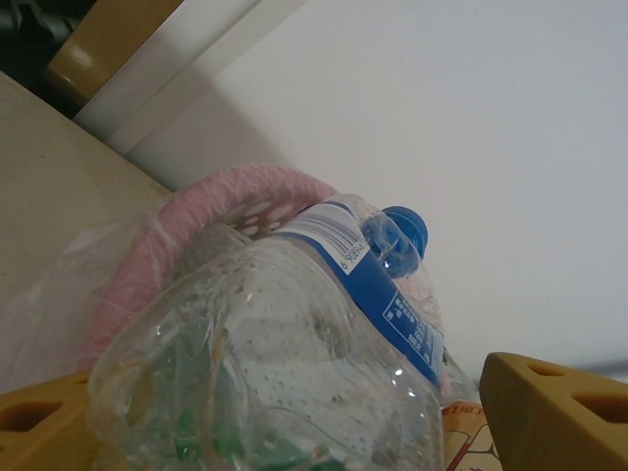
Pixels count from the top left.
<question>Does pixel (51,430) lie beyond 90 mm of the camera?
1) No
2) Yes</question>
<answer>1</answer>
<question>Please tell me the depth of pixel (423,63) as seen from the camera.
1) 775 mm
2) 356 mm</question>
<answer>2</answer>
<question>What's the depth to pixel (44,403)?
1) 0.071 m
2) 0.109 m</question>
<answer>1</answer>
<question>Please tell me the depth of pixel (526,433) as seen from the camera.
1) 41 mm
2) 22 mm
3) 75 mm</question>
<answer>3</answer>
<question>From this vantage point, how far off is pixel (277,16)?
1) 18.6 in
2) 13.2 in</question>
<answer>2</answer>
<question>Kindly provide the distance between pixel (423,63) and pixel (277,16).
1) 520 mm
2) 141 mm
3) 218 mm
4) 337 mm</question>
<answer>2</answer>
